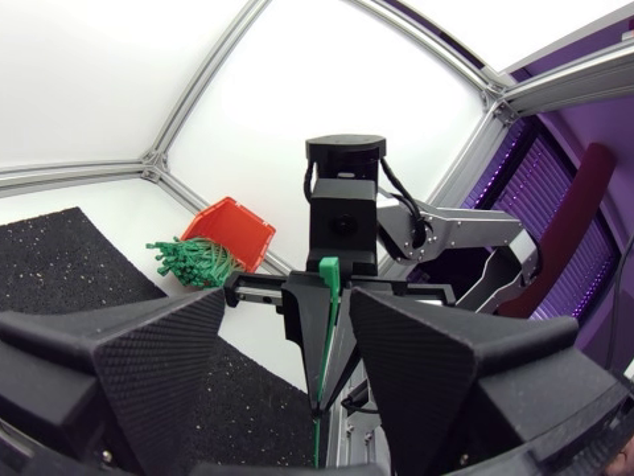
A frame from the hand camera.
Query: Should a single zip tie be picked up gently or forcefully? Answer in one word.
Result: Gently
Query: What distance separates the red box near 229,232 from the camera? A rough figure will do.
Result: It's 69 cm away.
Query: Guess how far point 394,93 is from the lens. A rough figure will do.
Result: Close to 70 cm.
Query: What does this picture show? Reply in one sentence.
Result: A robot gripper's view of a white-walled workspace, with another robot arm holding a thin green strip and a red bin of green zip ties lying beside a black speckled mat.
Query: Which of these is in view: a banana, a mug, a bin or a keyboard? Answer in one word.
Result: Bin
